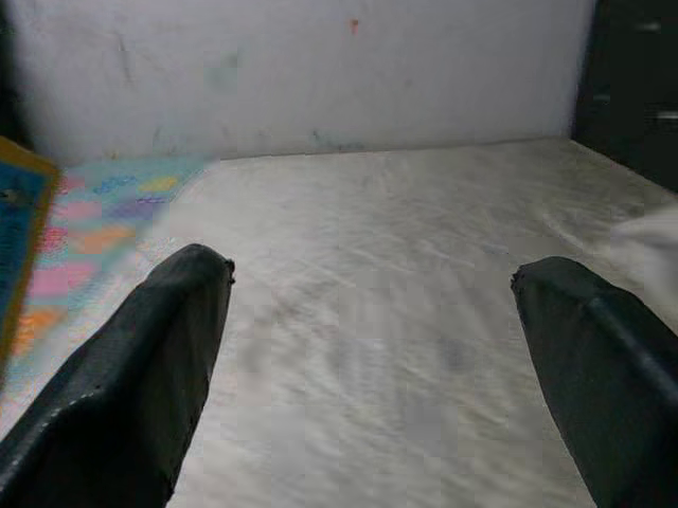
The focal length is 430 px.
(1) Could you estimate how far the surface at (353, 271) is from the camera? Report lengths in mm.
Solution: 820 mm.
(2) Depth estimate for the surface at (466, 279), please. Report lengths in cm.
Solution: 77.4 cm.
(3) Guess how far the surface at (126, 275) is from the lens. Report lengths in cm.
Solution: 87.0 cm.
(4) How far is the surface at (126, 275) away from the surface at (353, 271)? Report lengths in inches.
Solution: 18.0 in.
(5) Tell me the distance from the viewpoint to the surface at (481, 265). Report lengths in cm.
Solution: 81.7 cm.
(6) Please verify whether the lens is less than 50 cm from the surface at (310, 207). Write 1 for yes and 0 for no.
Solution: 0
